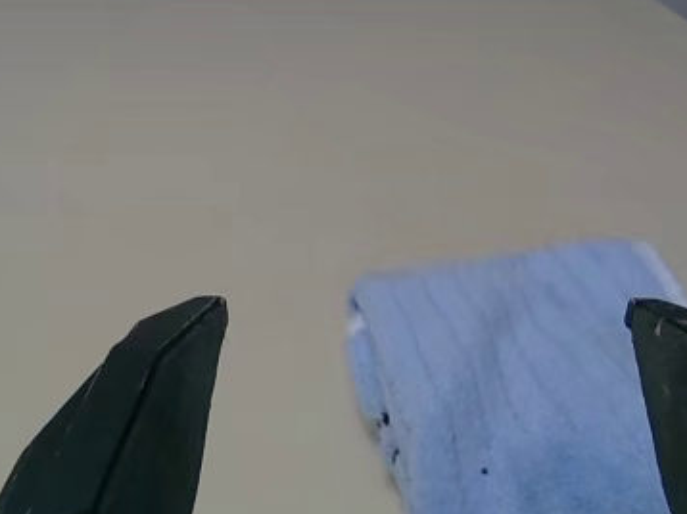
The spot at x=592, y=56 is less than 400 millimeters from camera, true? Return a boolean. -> False
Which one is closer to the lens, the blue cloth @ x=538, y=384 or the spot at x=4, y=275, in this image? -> The blue cloth @ x=538, y=384.
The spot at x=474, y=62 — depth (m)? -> 0.665 meters.
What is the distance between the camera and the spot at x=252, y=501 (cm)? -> 24.0 centimeters.
